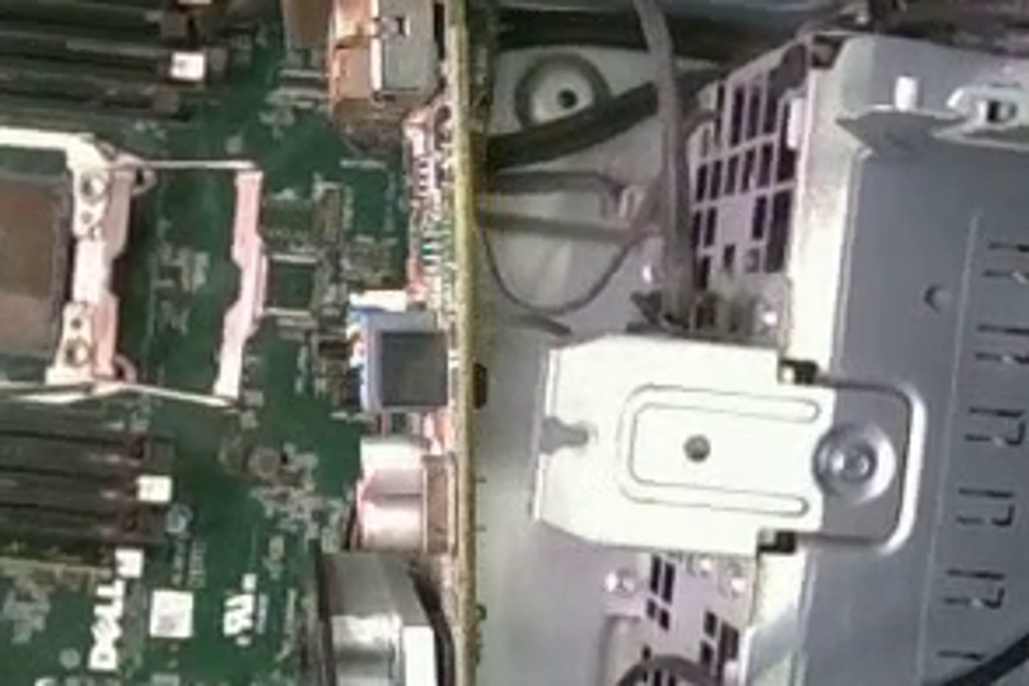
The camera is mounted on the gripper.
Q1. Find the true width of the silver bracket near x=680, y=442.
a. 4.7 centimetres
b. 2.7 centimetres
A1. a

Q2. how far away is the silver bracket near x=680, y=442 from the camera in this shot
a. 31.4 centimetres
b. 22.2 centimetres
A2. a

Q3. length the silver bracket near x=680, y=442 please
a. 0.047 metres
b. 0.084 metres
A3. b

